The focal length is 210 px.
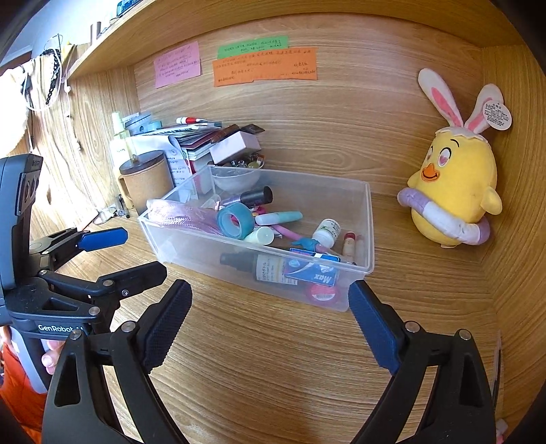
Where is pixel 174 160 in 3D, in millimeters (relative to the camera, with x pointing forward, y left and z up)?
(355, 177, 125)

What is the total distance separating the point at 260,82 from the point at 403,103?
0.852 feet

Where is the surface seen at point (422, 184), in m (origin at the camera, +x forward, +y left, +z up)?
(0.236, -0.216, 0.060)

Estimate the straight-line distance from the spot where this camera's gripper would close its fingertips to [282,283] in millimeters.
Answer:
70

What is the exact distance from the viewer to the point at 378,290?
0.688ft

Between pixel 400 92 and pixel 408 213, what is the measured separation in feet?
0.707

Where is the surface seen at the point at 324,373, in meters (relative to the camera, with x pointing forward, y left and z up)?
(0.146, -0.048, -0.127)

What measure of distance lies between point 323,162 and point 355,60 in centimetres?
20.7

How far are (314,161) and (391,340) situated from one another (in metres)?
0.369

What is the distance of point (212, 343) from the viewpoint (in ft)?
0.580

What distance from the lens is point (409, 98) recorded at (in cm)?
24.7

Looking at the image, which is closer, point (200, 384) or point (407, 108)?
point (200, 384)

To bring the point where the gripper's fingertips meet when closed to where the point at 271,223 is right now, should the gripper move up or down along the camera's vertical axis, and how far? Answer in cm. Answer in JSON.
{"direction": "up", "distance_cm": 4.1}

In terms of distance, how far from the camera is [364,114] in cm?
30.0

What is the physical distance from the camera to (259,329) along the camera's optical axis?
189 mm

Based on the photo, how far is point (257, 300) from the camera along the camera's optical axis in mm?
217

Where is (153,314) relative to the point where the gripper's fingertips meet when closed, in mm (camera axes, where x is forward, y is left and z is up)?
(-53, 51, -1)

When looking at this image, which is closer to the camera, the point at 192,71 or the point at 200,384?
the point at 200,384

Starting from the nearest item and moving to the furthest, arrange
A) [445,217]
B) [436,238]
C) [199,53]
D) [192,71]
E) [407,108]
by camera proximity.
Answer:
[445,217]
[436,238]
[407,108]
[199,53]
[192,71]

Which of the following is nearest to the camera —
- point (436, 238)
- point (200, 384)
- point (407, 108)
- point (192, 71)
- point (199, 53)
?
point (200, 384)

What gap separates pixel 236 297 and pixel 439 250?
0.296 metres

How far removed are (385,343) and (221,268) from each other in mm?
183

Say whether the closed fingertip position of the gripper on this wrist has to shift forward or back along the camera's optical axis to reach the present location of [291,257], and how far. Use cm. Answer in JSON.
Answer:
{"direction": "forward", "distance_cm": 3.6}

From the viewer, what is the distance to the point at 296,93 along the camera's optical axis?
321 mm

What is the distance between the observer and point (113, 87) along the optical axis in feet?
1.078

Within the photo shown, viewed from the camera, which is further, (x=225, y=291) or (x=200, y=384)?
(x=225, y=291)

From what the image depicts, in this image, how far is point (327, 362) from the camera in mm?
155
